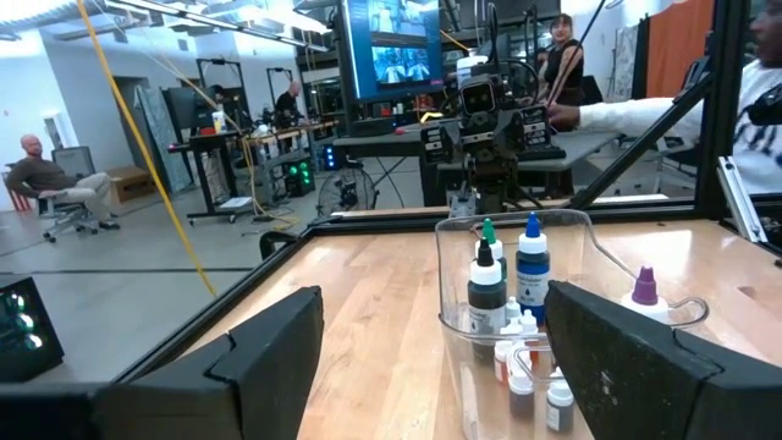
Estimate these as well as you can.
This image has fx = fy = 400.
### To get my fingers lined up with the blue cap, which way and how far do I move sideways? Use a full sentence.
Seen from the wrist camera, the blue cap is offset from the fingertips by 12.5cm to the right.

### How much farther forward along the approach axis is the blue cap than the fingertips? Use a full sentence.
For the fingertips to be even with the blue cap, the arm must advance 26.6cm.

